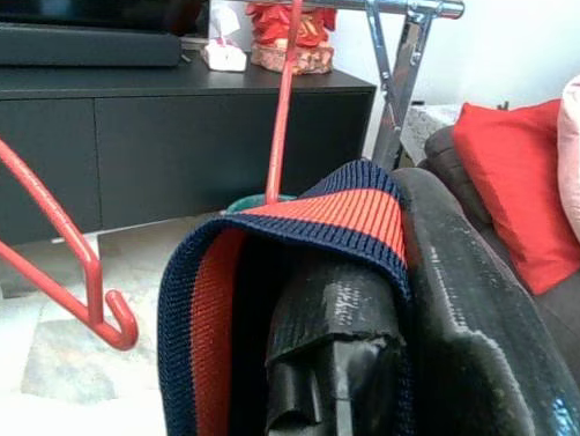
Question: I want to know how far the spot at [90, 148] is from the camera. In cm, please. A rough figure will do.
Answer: 98 cm

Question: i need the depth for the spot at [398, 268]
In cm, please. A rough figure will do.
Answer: 6 cm

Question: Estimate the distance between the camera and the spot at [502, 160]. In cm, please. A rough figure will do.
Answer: 86 cm

